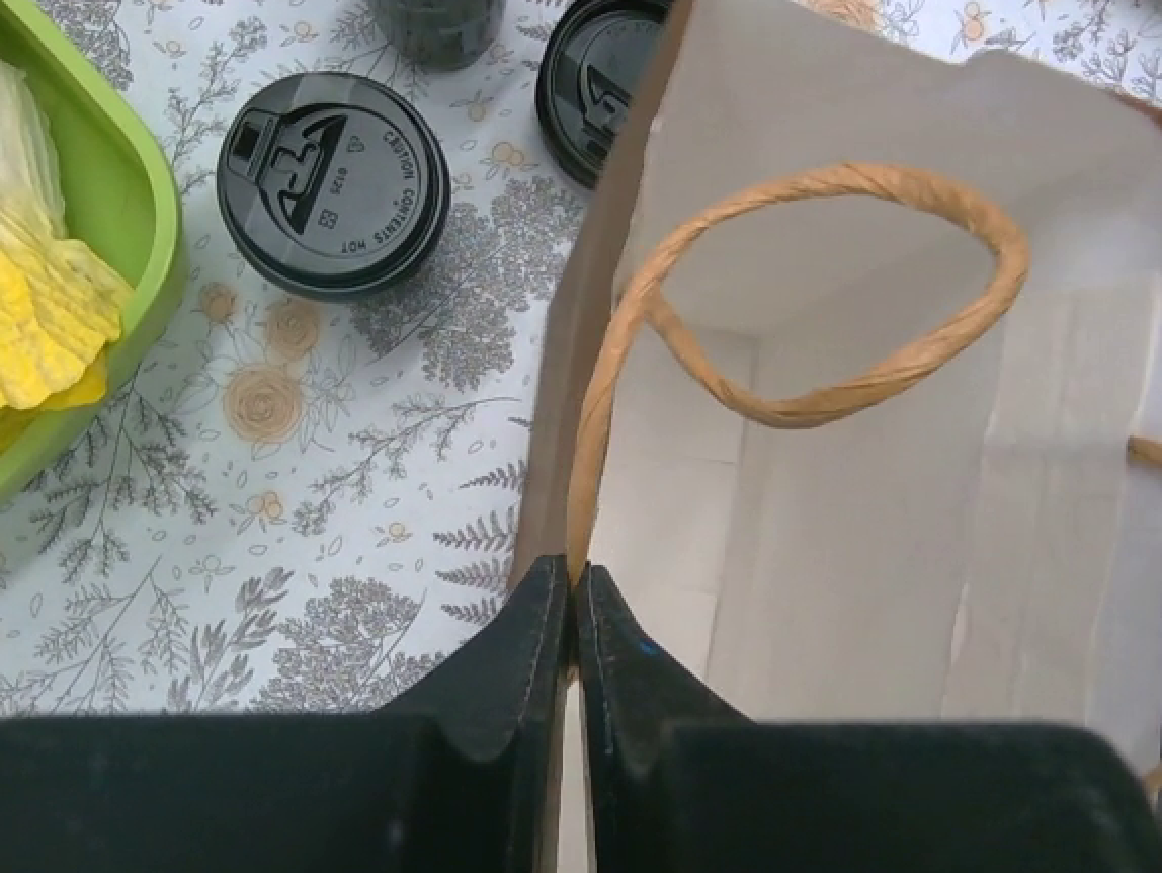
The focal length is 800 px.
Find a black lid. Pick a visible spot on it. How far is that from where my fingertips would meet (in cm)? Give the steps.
Where the fingertips would meet: pixel (571, 579), depth ≈ 14.9 cm
Black lid: pixel (333, 171), depth ≈ 30.6 cm
Ahead = object depth - fingertip depth = 30.6 - 14.9 = 15.7 cm
Right of the fingertips ≈ -9.4 cm
Down from the fingertips ≈ -13.9 cm
Total distance = √(ahead² + right² + down²) = √(15.7² + (-9.4)² + (-13.9)²) = 23.0 cm
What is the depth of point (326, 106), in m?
0.30
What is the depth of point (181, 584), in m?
0.40
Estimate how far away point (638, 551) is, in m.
0.41
